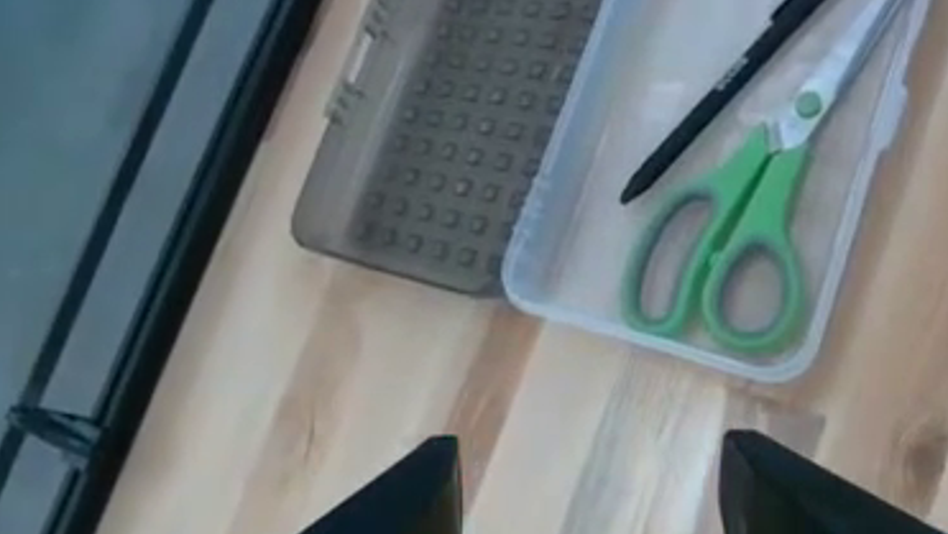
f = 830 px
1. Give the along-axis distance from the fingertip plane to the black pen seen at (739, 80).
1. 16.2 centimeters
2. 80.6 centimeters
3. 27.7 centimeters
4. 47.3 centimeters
3.
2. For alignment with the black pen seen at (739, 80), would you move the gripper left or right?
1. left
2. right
2.
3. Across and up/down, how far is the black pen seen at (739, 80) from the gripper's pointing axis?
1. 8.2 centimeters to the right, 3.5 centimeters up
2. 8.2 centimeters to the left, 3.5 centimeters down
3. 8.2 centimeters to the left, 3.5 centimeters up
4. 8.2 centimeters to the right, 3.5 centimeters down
1.
